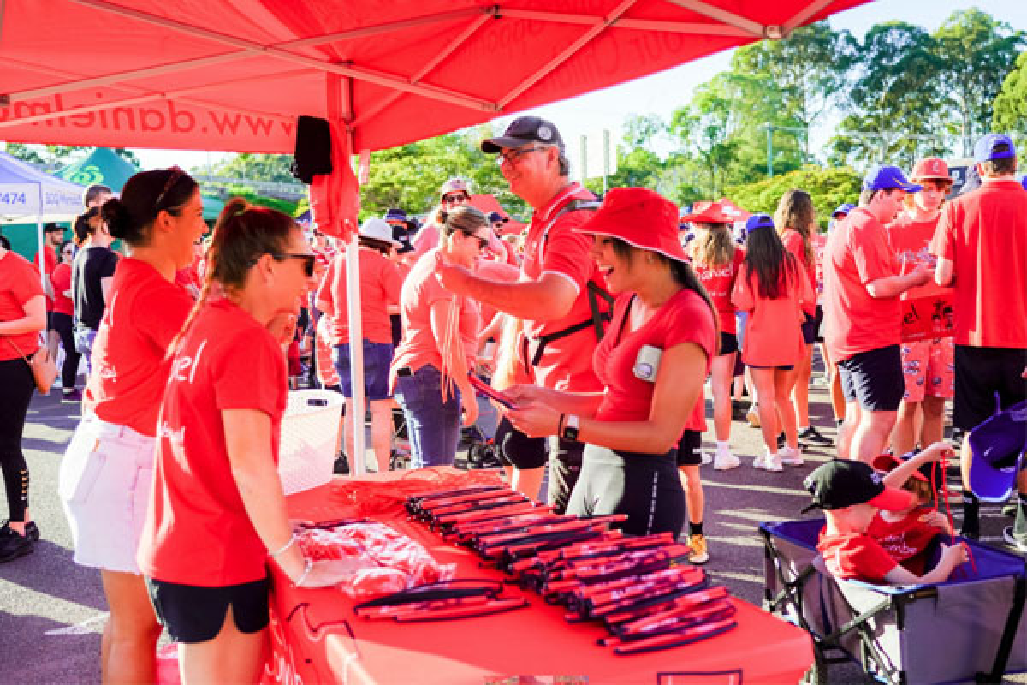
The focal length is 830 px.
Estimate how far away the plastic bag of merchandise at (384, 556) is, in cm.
202.3
